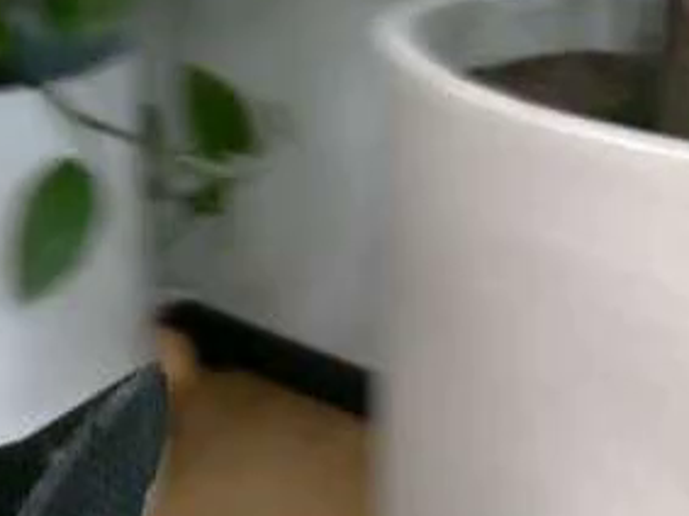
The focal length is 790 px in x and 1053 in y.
Seen from the camera, the point at (412, 329) lies at a depth of 0.426 m.
The direct distance between the point at (198, 230) and the point at (225, 354) works out to 0.149 m.
Compared with the point at (488, 322), the point at (215, 298) is farther from the lens by 0.888 m.
The range from the camera to the point at (198, 230) is 1.244 m.
The offset in depth of the point at (40, 137) relative to the point at (614, 47) is 0.135 m.
Relative to the camera, the point at (225, 354) sits at a depth of 1.252 m.
